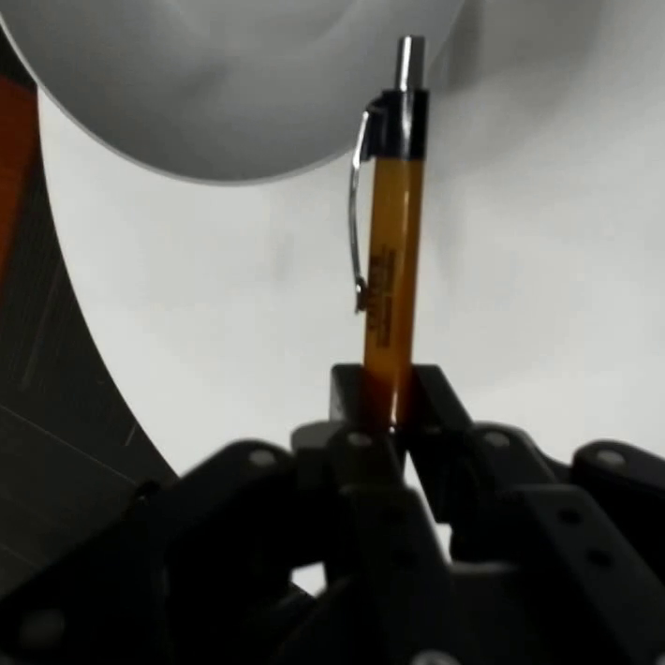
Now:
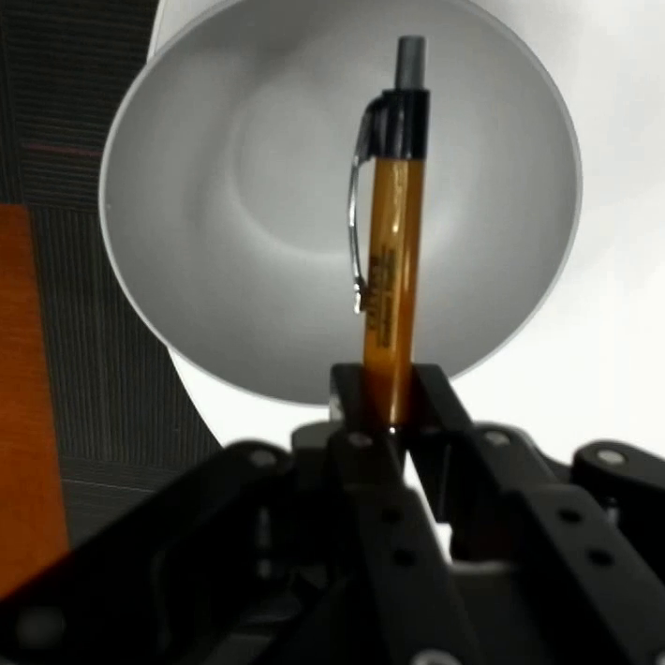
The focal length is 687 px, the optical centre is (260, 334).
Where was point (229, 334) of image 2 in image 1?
[79, 69]
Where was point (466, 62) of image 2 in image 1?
out of view
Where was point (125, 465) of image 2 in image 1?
[38, 399]
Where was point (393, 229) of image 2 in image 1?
moved
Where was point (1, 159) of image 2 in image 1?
hidden
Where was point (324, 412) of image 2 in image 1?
[175, 257]
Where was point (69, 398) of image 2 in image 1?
[11, 308]
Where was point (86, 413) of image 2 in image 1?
[21, 330]
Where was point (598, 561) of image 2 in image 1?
on the gripper
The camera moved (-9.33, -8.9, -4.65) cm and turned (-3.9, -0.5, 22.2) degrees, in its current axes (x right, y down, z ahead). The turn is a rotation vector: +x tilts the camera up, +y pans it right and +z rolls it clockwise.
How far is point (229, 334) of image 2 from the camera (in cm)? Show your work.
Same point in image 1: (79, 69)
Lens distortion: small
Without the rotation = (79, 69) rotated by (3.9, 0.5, -22.2) degrees = (-17, 106)
Parallax in x = -17 - 229 = -246 px
Pixels from centre = -17 - 260 = -277 px
Depth = (focal length × move right - pixels from centre × move ahead) / parallax = (687 × (-9.33) - (-277) × (-4.65)) / (-246) = (-6409.71 - 1288.05) / (-246) = -7697.76 / (-246) = 31.3 cm
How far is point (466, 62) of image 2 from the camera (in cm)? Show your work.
Same point in image 1: out of view, so can't triangulate
Depth ≈ 25.4 cm
